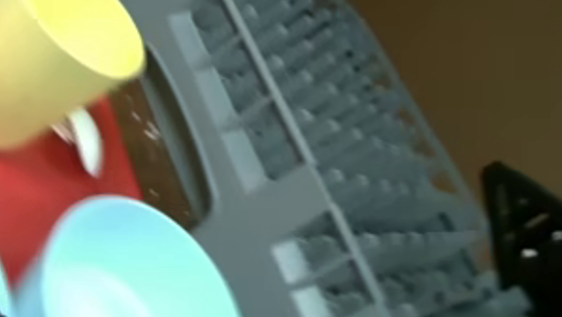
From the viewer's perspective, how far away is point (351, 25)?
88.3 centimetres

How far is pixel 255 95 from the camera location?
16.54 inches

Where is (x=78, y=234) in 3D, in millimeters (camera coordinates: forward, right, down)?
(291, -94, 35)

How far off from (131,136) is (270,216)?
115mm

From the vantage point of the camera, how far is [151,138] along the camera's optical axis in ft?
1.458

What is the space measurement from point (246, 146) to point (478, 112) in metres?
0.561

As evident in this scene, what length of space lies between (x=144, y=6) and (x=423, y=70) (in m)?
0.570

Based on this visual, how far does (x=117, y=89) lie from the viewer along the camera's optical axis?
44.5 centimetres

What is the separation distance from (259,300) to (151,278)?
3.32 inches

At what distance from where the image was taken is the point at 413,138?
2.647 ft

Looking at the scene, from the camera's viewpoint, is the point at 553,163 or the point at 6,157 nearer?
the point at 6,157

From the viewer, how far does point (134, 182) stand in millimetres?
395

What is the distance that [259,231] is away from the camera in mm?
392

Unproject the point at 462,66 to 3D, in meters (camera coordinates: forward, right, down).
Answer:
(0.901, 0.274, -0.138)

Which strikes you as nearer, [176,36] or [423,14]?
[176,36]

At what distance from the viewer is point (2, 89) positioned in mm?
280

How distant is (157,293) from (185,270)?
0.061 ft

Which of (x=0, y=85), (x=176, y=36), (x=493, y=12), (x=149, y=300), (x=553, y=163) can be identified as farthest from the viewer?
(x=493, y=12)

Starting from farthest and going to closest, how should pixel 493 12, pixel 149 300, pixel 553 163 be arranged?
pixel 493 12 > pixel 553 163 > pixel 149 300

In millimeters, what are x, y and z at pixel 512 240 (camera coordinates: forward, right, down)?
(384, 146, 52)

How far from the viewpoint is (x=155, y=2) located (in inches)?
17.91

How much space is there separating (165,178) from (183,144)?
3.4 centimetres

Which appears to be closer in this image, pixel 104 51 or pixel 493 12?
pixel 104 51
